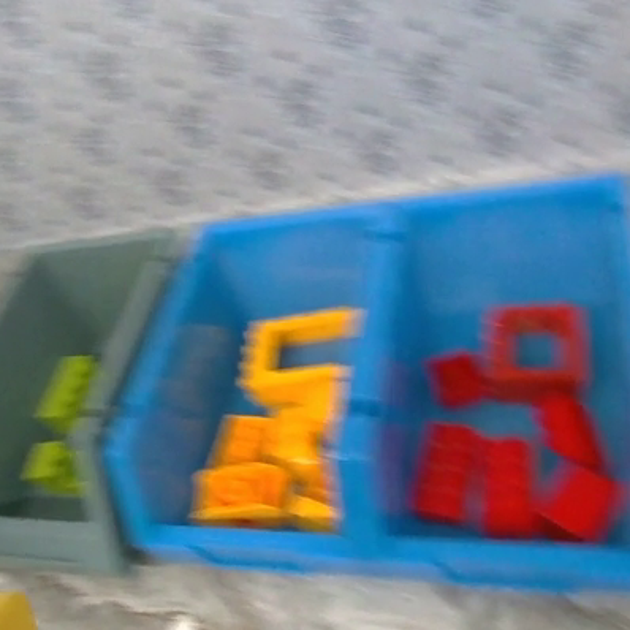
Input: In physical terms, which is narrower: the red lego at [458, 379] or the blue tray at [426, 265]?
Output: the red lego
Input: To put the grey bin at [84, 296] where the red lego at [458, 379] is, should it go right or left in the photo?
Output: right
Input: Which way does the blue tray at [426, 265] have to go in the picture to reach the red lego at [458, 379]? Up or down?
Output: down
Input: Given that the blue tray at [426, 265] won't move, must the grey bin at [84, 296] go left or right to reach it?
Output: right
